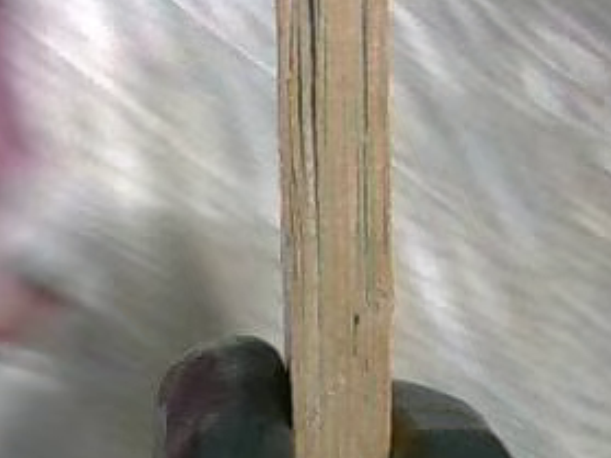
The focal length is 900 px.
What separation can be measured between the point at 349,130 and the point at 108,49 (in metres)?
0.303

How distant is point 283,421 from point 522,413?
0.921 ft

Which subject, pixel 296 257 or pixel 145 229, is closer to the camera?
pixel 296 257

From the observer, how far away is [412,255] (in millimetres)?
374

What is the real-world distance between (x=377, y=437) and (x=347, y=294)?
0.041ft

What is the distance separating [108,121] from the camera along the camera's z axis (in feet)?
1.095

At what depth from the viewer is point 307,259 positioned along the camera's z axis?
0.078 meters

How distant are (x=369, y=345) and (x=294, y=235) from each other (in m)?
0.012

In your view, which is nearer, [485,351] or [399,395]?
[399,395]

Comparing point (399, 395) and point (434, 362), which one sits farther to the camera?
point (434, 362)

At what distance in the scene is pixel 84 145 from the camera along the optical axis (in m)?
0.318

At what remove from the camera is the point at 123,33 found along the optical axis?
0.379 meters

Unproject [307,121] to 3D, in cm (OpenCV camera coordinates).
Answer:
(0.0, -0.9, 8.1)

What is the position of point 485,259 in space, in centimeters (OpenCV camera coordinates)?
(7.9, 1.4, 40.0)

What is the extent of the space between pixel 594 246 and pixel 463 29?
177 mm

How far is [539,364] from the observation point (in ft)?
1.198

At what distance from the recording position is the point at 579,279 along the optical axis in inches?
16.87

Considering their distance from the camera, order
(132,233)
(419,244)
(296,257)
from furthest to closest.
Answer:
(419,244), (132,233), (296,257)

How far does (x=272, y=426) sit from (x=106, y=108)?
0.921 feet

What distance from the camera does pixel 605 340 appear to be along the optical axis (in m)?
0.402

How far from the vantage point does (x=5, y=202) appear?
23.1cm

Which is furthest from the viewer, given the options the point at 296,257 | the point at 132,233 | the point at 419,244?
the point at 419,244

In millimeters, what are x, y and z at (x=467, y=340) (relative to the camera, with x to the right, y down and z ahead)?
(64, 45, 352)
